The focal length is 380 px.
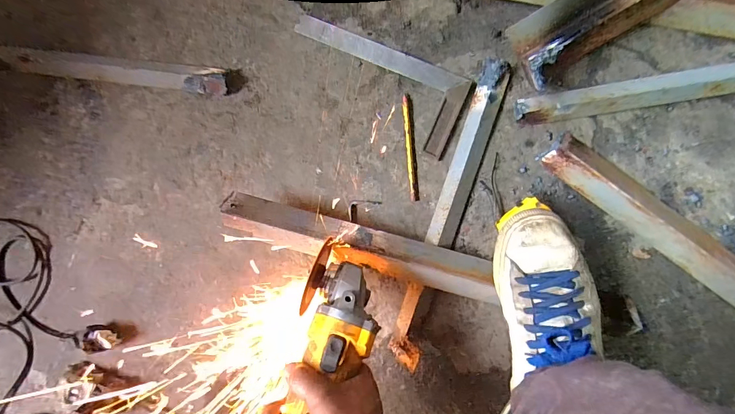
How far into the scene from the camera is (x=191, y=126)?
54.1 centimetres

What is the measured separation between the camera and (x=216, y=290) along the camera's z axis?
0.55 meters

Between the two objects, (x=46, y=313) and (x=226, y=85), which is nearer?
(x=226, y=85)

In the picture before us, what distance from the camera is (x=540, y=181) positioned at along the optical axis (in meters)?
0.49

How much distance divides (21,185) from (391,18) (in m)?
0.60

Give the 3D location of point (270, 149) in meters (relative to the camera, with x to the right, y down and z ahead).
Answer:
(-0.133, -0.079, 0.533)

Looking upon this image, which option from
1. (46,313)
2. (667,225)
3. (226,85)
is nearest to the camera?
(667,225)

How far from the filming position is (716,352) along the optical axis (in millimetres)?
476

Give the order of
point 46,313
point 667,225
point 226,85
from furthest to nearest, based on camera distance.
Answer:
point 46,313
point 226,85
point 667,225

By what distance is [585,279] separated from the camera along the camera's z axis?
406 mm

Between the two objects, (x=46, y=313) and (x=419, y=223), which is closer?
(x=419, y=223)

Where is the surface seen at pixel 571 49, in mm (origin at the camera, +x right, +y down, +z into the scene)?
(255, -196, 468)

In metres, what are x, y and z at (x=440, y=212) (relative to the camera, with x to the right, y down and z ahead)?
(0.098, 0.007, 0.503)

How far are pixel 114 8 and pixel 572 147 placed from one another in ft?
2.19

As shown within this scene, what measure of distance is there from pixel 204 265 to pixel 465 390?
16.11 inches

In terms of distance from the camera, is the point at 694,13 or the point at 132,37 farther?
the point at 132,37

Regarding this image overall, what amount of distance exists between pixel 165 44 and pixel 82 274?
36.2cm

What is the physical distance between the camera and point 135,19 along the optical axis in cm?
55.9

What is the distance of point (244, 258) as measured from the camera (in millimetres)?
548

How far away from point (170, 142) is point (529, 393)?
21.41 inches

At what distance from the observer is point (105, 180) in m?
0.57

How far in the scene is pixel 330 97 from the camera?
1.724 feet

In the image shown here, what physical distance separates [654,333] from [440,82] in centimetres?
43.4
